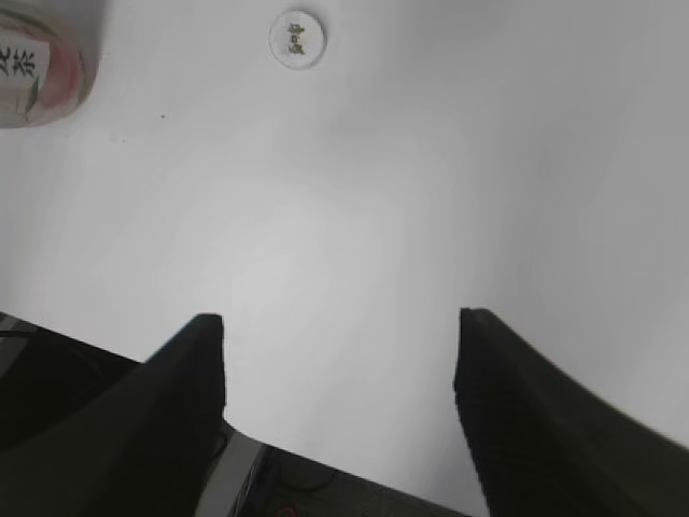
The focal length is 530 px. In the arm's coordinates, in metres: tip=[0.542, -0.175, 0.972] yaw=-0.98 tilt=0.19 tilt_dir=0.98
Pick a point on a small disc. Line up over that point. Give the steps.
Small disc: pixel (297, 39)
Where the gripper would land: (359, 200)
Offset right in the picture: about -0.032 m
Offset up in the picture: about 0.087 m
Picture right, in the arm's axes = (cos(yaw), sin(yaw)) = (cos(-0.98), sin(-0.98)) = (0.557, -0.830)
Picture up, in the arm's axes = (-sin(yaw), cos(yaw)) = (0.830, 0.557)
Move = offset right * picture right + offset up * picture up = -0.032 * (0.557, -0.830) + 0.087 * (0.830, 0.557) = (0.054, 0.075) m
Target = tip + move = (0.542, -0.175) + (0.054, 0.075) = (0.596, -0.100) m
Distance to move = sqrt(0.054^2 + 0.075^2) = 0.092 m
Lined up before moving (within 0.02 m)? 0.092 >= 0.02, so no
